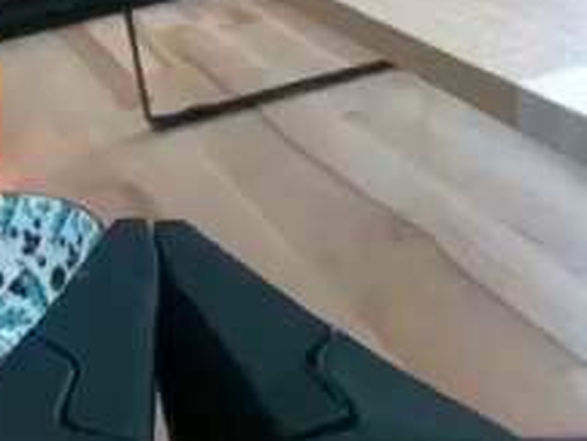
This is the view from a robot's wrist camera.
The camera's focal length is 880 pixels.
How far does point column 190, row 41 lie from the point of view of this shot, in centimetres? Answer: 66.7 cm
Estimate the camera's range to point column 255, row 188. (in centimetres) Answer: 47.8 cm
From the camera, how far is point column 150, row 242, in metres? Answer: 0.096 m
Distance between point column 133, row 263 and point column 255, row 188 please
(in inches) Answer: 15.3 in
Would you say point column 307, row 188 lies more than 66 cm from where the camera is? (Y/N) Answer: N
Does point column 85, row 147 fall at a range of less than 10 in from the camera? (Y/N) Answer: N
